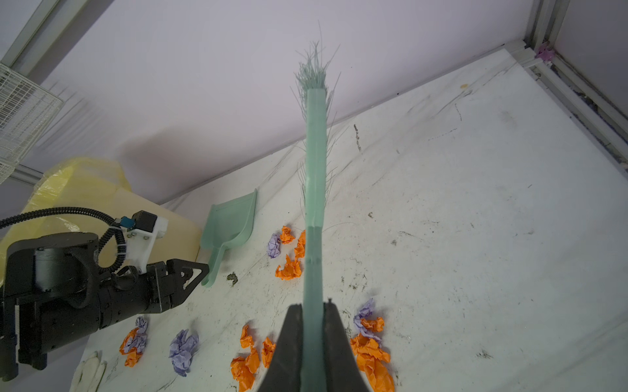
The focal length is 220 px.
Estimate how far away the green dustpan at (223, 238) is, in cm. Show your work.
Actual size ≈ 20.3 cm
Edge pixels: (208, 286), (238, 197)
Apparent size = √((238 − 208)² + (286 − 197)²) = 94 px
Distance from the camera = focal length × actual size / apparent size = 220 × 20.3 / 94 = 47.5 cm
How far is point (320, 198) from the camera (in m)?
0.102
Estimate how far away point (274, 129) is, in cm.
54.4
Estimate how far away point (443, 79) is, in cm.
41.4
